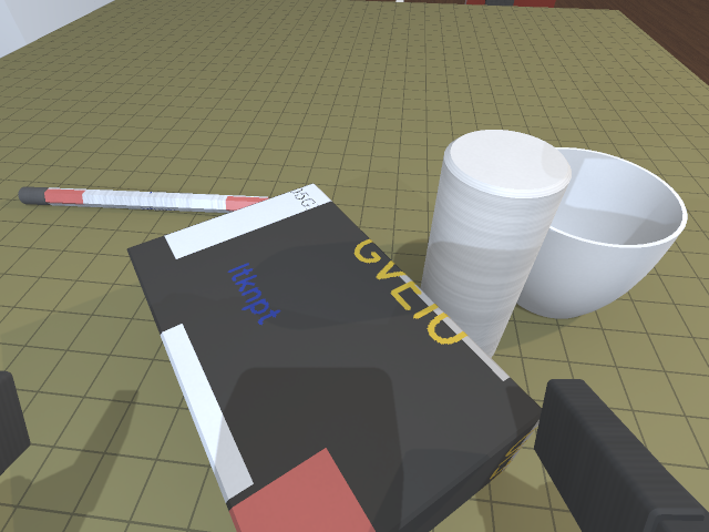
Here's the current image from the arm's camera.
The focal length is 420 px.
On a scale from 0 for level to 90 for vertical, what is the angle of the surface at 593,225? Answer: 77 degrees
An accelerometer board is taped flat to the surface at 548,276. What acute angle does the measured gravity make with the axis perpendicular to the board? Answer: 84 degrees
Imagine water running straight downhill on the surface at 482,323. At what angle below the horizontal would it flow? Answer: 90 degrees
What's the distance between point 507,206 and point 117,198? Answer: 18.1cm
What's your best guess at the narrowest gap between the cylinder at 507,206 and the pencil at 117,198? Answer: 7.8cm
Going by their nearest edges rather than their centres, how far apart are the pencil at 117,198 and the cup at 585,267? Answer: 8.8cm
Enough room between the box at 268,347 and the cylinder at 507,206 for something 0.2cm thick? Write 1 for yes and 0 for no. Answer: 1
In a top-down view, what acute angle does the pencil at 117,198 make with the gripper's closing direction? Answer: 4 degrees
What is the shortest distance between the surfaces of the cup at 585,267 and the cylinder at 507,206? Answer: 0.6cm
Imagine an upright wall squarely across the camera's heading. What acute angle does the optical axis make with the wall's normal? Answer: 45 degrees
